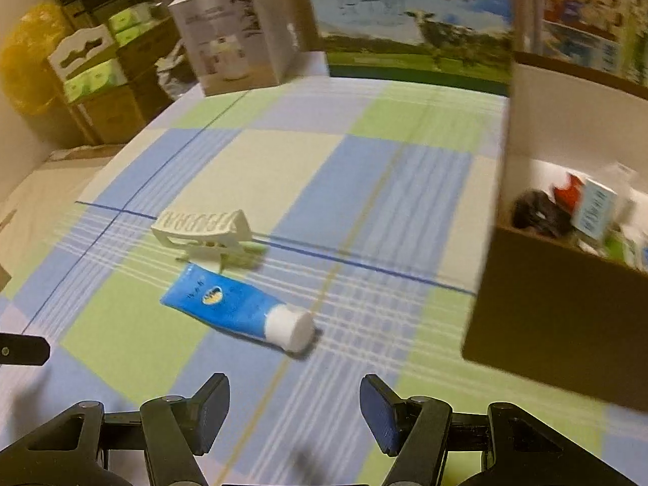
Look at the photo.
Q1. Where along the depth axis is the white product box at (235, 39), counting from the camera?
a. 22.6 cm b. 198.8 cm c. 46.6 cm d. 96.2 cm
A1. c

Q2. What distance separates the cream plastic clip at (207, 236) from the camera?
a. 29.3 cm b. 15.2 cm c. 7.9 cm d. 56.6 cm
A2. a

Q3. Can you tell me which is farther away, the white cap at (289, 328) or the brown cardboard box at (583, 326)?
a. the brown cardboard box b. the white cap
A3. b

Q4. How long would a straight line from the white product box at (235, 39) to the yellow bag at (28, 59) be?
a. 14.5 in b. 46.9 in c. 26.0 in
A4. b

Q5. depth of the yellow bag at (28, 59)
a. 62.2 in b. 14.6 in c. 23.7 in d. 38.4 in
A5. d

